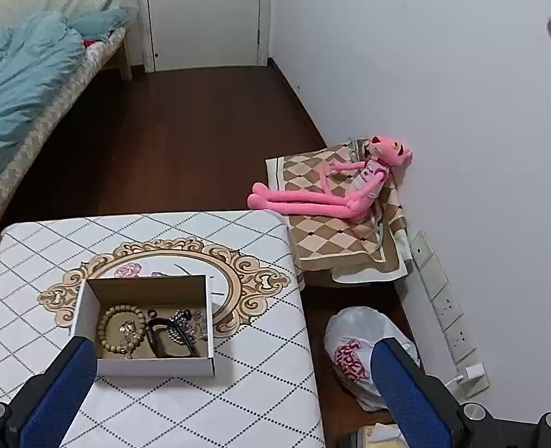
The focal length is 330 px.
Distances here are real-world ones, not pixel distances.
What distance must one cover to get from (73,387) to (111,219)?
1.861 feet

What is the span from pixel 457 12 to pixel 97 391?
98.1cm

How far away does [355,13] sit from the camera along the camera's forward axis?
101.2 centimetres

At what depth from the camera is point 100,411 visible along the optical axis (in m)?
0.344

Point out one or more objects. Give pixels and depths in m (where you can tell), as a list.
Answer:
- pink plush toy (348, 208)
- white plastic bag (360, 348): 0.742 m

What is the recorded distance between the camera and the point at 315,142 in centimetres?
164.7

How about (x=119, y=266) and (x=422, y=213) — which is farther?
(x=422, y=213)

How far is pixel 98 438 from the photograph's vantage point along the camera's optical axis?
1.042 feet

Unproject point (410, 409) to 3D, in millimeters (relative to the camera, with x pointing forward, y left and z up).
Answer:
(81, -42, -53)

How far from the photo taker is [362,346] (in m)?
0.751

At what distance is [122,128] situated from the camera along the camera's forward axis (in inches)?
65.43

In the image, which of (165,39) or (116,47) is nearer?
(116,47)

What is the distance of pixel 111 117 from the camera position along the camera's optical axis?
68.71 inches

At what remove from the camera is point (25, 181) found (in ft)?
4.260

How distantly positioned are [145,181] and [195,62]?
4.720ft

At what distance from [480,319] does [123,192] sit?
1337 mm

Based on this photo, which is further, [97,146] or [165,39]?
[165,39]

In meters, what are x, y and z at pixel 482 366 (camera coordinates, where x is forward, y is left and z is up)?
(0.572, -0.460, -0.292)
